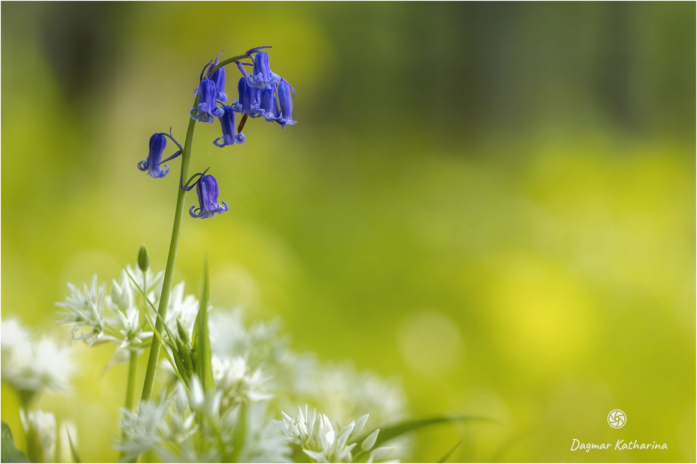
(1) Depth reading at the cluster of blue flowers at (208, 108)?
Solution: about 8.9 in
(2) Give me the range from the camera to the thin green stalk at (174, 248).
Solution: about 8.6 in
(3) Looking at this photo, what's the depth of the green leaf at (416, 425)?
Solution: about 9.1 in
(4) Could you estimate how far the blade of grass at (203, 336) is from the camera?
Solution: about 8.1 in
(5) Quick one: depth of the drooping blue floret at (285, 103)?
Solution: about 10.0 in
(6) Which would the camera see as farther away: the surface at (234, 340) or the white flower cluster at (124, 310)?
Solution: the surface at (234, 340)
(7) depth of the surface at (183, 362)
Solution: about 8.5 in
